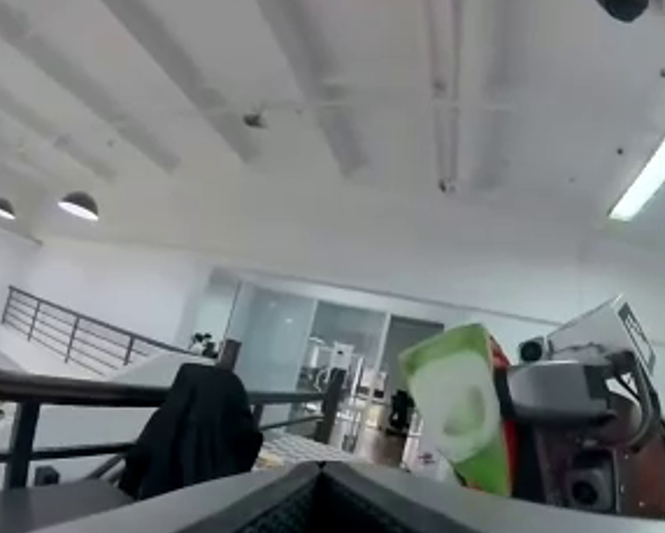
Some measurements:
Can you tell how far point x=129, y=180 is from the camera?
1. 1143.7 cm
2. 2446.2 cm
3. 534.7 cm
3
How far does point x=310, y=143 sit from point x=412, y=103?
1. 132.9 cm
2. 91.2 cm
1
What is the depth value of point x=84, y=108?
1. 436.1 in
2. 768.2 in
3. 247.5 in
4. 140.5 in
4
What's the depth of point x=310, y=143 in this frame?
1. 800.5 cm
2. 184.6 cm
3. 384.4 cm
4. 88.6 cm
3
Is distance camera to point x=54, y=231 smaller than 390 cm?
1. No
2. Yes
1
